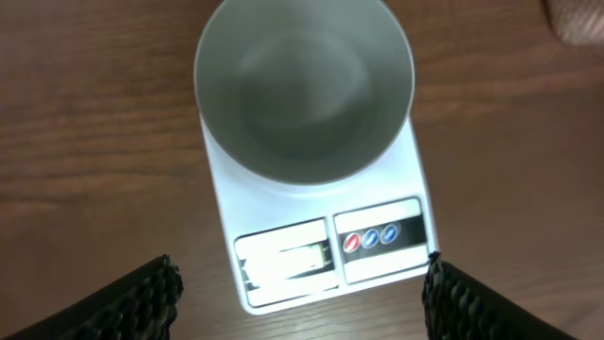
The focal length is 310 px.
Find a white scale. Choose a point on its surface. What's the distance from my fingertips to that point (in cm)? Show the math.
Where the fingertips would meet: at (301, 279), depth ≈ 9.5 cm
White scale: at (290, 223), depth ≈ 22.2 cm
Forward = object depth − fingertip depth = 22.2 − 9.5 = 12.7 cm
Right of the fingertips ≈ -0.9 cm
Down from the fingertips ≈ 0.5 cm
Distance = √(forward² + right² + down²) = √(12.7² + (-0.9)² + 0.5²) = 12.7 cm
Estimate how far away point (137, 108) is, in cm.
24.1
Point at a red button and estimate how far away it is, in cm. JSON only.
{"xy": [353, 239], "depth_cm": 22.7}
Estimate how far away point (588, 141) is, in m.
0.26
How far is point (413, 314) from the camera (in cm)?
24.5
